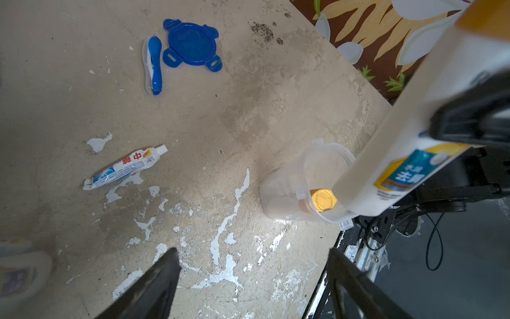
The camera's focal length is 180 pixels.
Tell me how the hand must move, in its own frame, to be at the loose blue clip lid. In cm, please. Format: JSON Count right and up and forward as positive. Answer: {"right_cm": -11.7, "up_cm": 11.5, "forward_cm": 33.0}
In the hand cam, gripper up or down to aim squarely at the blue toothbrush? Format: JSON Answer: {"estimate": "up"}
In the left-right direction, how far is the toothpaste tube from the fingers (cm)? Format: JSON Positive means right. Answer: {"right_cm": -16.7}
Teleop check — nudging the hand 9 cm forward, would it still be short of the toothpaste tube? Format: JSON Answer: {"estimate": true}
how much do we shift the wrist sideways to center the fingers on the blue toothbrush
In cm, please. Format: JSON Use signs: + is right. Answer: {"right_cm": -16.3}
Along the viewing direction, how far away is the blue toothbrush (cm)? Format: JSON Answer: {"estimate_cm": 29.5}
